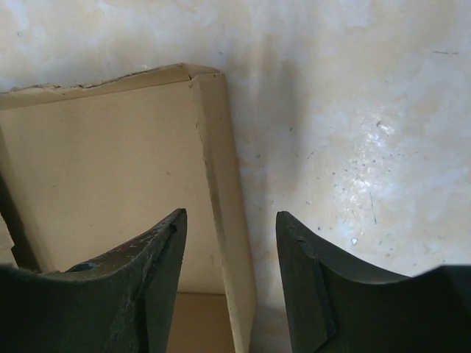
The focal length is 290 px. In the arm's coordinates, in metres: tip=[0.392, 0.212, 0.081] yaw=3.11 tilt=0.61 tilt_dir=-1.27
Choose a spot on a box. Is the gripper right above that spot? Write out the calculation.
Box: pixel (100, 158)
Going straight down, the gripper lands at: (248, 181)
Offset right in the picture ≈ -0.119 m
Offset up in the picture ≈ 0.010 m
Picture right, in the arm's axes = (cos(yaw), sin(yaw)) = (cos(3.11), sin(3.11)) = (-1.000, 0.032)
Picture up, in the arm's axes = (-sin(yaw), cos(yaw)) = (-0.032, -1.000)
Move = offset right * picture right + offset up * picture up = -0.119 * (-1.000, 0.032) + 0.010 * (-0.032, -1.000) = (0.119, -0.014) m
Target = tip + move = (0.392, 0.212) + (0.119, -0.014) = (0.511, 0.198) m
Distance to move = sqrt(0.119^2 + (-0.014)^2) = 0.120 m
Lined up (within 0.02 m)? 0.120 >= 0.02, so no
